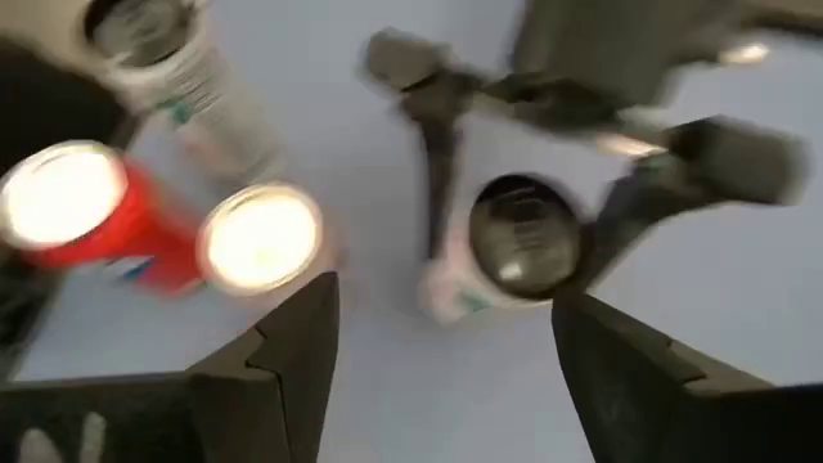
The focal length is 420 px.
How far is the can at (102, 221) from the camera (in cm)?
22.3
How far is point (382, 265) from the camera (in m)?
0.324
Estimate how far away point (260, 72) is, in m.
0.384
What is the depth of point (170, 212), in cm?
26.1
